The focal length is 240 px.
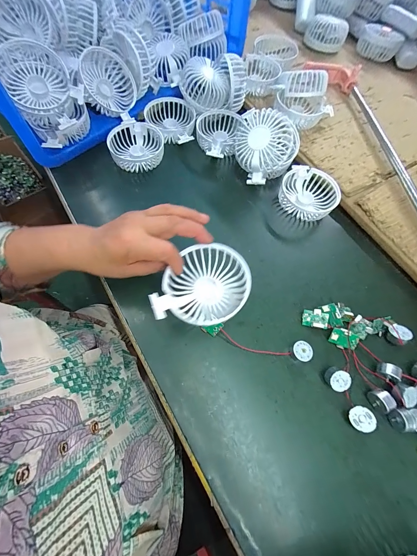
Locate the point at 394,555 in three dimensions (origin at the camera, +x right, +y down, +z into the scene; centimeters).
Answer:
(17.3, 26.0, 23.5)

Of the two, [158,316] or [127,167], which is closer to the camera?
[158,316]

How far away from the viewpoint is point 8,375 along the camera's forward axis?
205 millimetres

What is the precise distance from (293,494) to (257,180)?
1.327 ft

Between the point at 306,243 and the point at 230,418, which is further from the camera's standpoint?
the point at 306,243

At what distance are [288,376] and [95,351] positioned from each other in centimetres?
24.6

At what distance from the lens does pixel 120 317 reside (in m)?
0.30

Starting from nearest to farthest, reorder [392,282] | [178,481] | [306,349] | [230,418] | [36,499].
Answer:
[36,499], [230,418], [306,349], [392,282], [178,481]

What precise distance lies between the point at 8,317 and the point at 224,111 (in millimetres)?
468

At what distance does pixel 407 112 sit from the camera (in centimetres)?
50.1

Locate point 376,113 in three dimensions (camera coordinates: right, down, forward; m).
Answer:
(0.329, -0.324, 0.497)

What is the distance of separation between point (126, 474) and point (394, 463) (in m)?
0.30

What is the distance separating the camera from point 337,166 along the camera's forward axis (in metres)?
0.42

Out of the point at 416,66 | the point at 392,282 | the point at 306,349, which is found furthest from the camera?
the point at 416,66

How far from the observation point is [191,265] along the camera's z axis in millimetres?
287

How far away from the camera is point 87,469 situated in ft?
0.76

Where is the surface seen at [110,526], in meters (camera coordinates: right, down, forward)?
(-0.095, 0.238, 0.224)

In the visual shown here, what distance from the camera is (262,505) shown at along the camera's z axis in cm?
24.1

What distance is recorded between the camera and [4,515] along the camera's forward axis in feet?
0.51

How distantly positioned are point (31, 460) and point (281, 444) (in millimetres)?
238

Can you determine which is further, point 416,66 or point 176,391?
point 416,66

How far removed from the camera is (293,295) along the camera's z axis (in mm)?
348

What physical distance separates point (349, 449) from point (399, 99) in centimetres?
64.7
